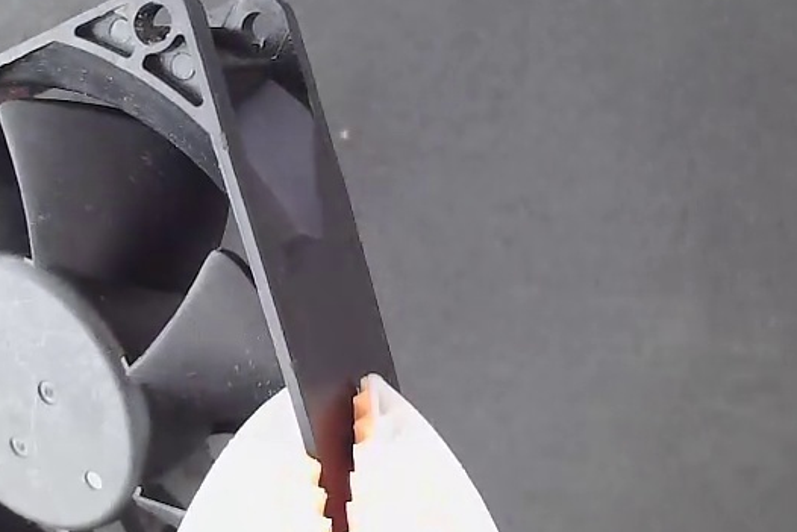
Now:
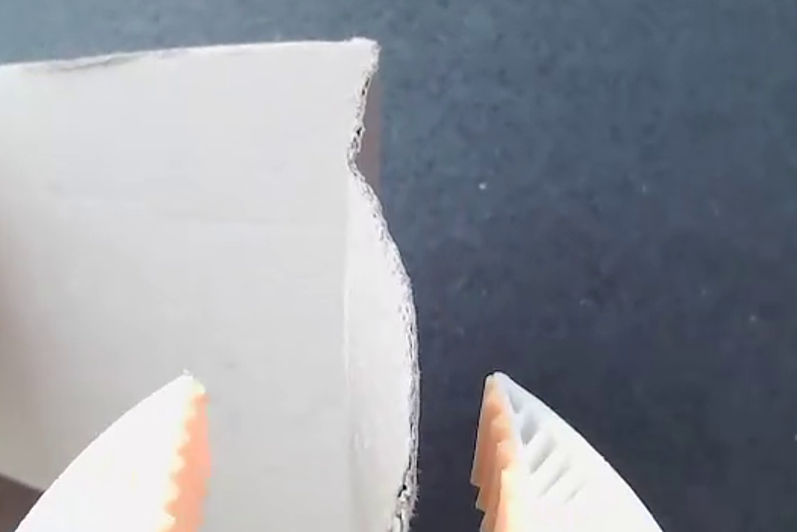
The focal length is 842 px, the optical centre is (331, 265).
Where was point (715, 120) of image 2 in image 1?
out of view
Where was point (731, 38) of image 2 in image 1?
out of view
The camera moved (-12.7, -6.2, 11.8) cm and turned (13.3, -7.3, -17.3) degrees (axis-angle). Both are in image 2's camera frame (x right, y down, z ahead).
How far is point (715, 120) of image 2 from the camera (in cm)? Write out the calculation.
Match in image 1: out of view, so can't triangulate
Estimated depth ≈ 27.2 cm
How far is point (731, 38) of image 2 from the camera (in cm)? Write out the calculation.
Match in image 1: out of view, so can't triangulate
Estimated depth ≈ 27.7 cm
